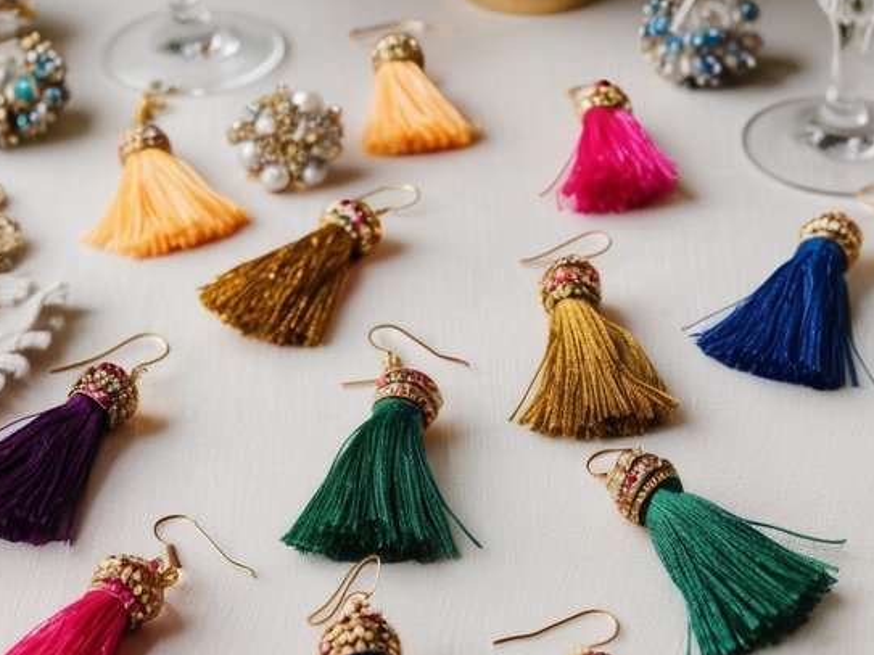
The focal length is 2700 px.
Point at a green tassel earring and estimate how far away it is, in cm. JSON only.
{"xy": [385, 477], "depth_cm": 63.7}
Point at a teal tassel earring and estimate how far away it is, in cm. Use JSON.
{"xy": [717, 559], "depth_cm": 61.0}
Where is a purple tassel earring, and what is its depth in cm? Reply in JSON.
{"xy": [41, 457], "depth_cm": 64.5}
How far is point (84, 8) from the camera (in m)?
0.860
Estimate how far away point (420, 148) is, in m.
0.771
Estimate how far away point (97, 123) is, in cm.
79.5
